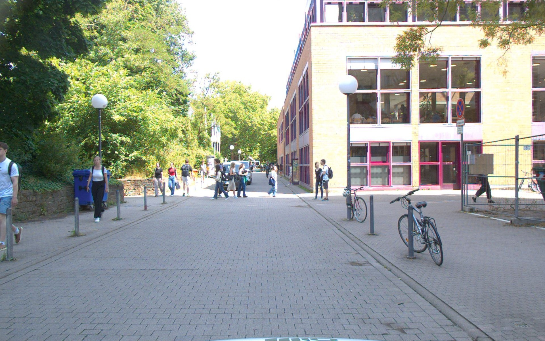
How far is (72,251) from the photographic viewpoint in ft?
27.4

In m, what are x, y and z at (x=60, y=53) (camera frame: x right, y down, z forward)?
(-6.21, -3.12, 13.12)

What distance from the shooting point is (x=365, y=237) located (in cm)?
984

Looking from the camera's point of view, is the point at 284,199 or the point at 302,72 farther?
the point at 302,72

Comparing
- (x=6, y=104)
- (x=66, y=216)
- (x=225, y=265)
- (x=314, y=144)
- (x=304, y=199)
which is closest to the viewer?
(x=225, y=265)

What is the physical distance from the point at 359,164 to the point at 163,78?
2029 centimetres

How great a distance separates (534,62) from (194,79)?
44197 millimetres

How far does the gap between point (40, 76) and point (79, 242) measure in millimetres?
5995

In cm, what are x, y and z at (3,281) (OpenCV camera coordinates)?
(-368, 145, 616)

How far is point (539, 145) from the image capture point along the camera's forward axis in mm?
32480

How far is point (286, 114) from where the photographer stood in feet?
175

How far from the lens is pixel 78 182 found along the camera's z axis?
1547 centimetres

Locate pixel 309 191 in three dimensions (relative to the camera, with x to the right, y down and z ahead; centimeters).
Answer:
(198, 133, 2753)

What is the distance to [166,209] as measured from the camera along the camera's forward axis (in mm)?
16780

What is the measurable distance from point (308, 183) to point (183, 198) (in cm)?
1001

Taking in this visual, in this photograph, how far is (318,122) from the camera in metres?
26.2

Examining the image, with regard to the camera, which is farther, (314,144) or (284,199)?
(314,144)

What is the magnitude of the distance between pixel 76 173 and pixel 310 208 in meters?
8.39

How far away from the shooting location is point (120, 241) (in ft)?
31.7

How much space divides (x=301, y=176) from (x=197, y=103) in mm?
25341

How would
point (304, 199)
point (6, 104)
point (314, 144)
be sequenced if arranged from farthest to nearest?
point (314, 144), point (304, 199), point (6, 104)

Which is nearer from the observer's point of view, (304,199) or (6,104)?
(6,104)

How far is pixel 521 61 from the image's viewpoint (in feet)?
87.2
